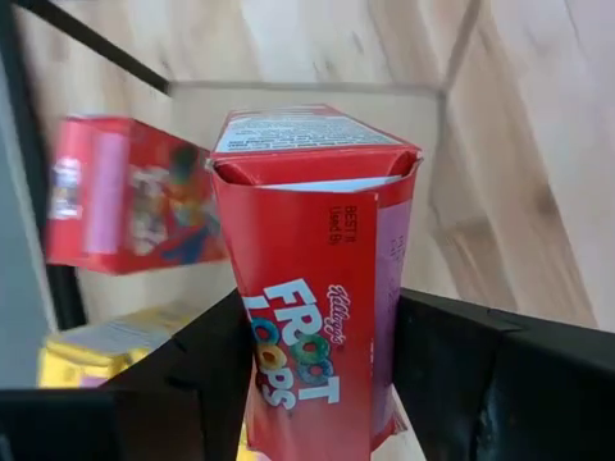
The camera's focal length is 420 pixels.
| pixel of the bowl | no bowl in this image |
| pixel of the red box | x=324, y=307 |
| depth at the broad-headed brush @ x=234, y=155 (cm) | not visible |
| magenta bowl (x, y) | can't see any magenta bowl |
